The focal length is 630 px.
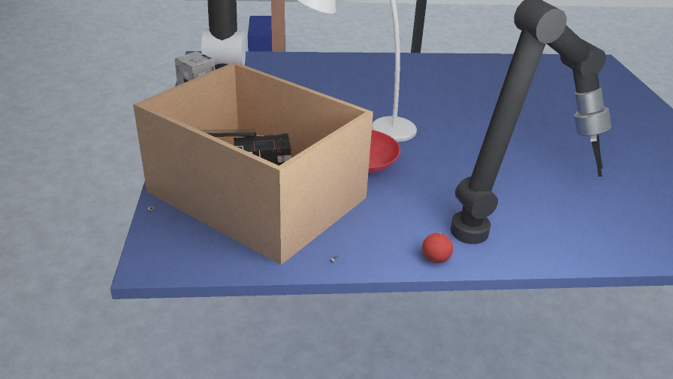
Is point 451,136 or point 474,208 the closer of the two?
point 474,208

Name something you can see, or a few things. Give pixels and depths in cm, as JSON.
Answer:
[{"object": "phone", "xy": [230, 132], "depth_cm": 136.9}]

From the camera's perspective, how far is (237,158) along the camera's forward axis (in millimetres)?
1168

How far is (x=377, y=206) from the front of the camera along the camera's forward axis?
4.631 feet

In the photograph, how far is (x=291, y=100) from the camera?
143.0 centimetres

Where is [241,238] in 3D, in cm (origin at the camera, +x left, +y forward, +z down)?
(19.4, 127.6, 9.9)

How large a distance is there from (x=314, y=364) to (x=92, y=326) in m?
0.840

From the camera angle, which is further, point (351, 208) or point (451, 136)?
point (451, 136)

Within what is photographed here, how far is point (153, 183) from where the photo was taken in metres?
1.389

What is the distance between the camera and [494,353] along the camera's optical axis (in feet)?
7.530

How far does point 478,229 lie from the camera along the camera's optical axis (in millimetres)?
1297

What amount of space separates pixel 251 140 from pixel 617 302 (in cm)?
185.9

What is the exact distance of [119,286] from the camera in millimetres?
1167

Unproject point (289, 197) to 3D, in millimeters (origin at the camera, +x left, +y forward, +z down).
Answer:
(88, 1169, 15)

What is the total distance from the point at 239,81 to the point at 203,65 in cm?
11.6

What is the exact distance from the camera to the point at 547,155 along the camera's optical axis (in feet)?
5.354

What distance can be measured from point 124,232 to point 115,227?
62mm
